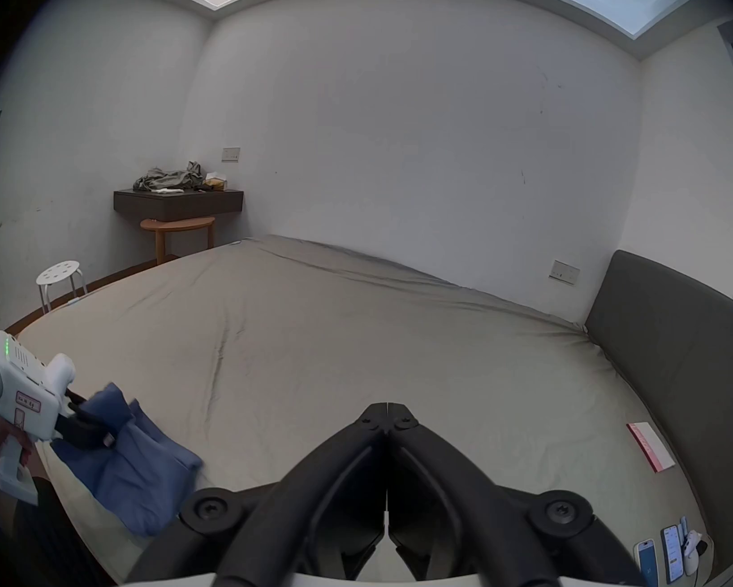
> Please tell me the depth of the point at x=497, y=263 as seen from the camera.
approx. 120.7 cm
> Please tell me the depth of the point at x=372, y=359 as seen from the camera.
approx. 61.3 cm
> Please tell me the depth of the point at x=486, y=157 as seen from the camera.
approx. 105.5 cm
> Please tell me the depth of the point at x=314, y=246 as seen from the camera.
approx. 142.0 cm
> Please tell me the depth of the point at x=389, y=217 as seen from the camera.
approx. 131.0 cm
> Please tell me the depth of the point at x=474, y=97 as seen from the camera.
approx. 96.1 cm
